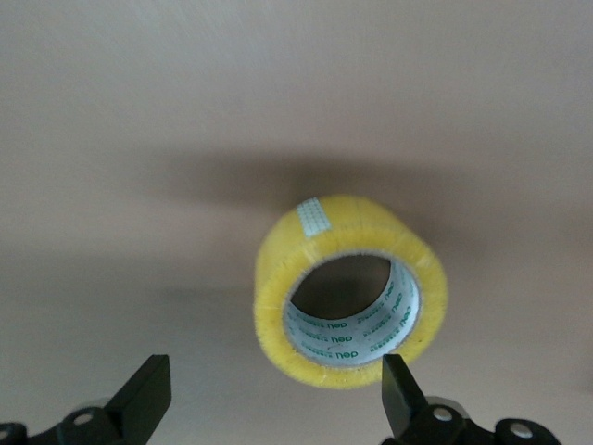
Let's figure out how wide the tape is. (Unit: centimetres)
Approx. 11.1 cm.

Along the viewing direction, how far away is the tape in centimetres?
Approx. 21.3 cm.

